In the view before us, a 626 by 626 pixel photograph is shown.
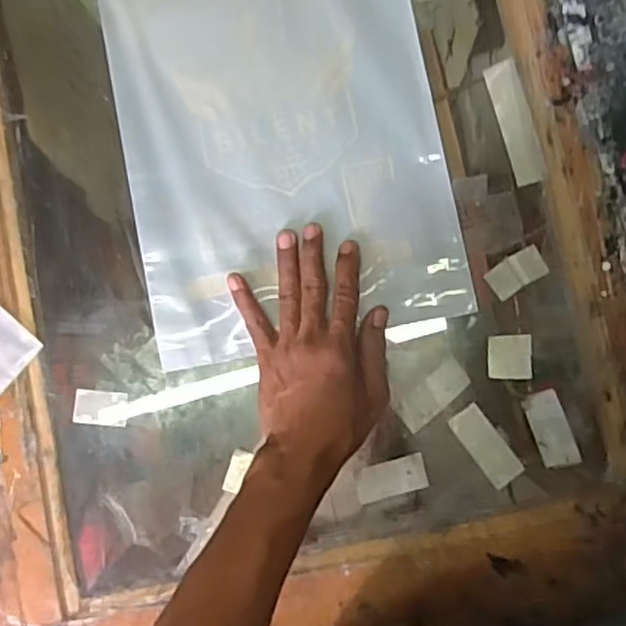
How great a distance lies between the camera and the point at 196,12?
53.4cm

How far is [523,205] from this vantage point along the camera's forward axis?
52.2 centimetres

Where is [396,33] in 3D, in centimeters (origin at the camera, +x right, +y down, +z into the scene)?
(6.7, -22.3, 52.0)

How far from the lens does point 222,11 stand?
0.534 m

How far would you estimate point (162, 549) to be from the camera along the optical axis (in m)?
0.535

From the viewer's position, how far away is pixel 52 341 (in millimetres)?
545

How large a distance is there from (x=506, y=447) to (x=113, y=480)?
0.306m

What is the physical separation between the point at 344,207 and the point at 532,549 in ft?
0.975

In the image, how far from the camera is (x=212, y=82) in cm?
53.3

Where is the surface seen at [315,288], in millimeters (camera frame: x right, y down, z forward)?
(2, -19, 502)

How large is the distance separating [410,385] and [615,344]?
160 mm

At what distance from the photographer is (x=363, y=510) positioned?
1.710ft

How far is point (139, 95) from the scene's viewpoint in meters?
0.533

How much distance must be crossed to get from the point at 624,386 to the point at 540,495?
0.104m

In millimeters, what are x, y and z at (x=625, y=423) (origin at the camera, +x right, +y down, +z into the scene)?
(236, 83, 514)

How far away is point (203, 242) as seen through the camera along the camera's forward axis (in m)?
0.531

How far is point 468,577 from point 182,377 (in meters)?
0.266

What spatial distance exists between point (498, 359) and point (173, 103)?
1.081ft
